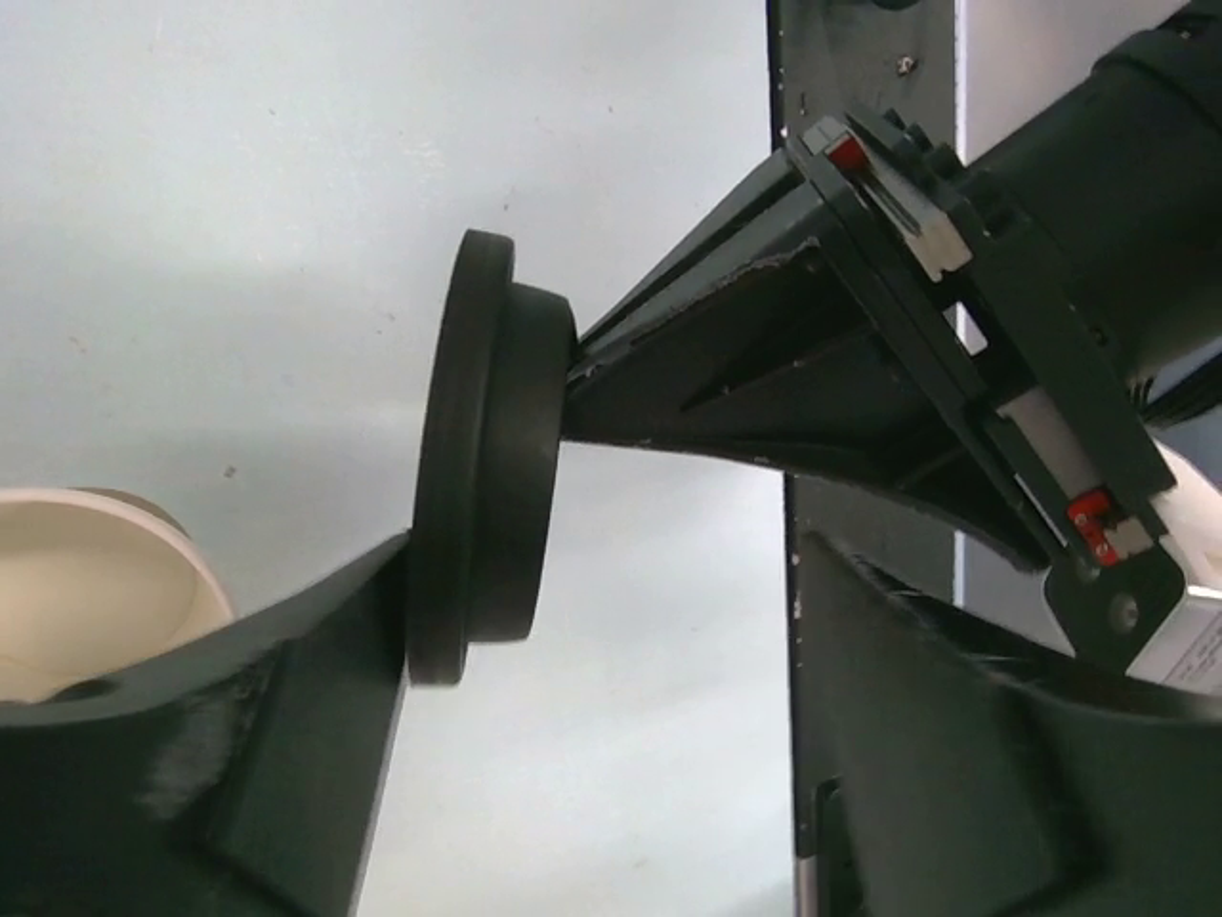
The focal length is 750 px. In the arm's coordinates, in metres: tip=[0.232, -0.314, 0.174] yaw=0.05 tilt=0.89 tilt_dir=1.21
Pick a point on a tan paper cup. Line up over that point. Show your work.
Tan paper cup: pixel (107, 587)
Where the gripper would land: (430, 476)
Offset right in the picture ≈ -0.111 m
Offset up in the picture ≈ -0.032 m
Picture right, in the arm's axes = (cos(yaw), sin(yaw)) = (cos(0.05), sin(0.05)) = (0.999, 0.050)
Picture up, in the arm's axes = (-sin(yaw), cos(yaw)) = (-0.050, 0.999)
Move = offset right * picture right + offset up * picture up = -0.111 * (0.999, 0.050) + (-0.032) * (-0.050, 0.999) = (-0.109, -0.038) m
Goal = tip + move = (0.232, -0.314) + (-0.109, -0.038) = (0.123, -0.352) m
Length of the move = sqrt((-0.109)^2 + (-0.038)^2) = 0.115 m
Lined up to begin with (within 0.02 m)? 0.115 >= 0.02, so no
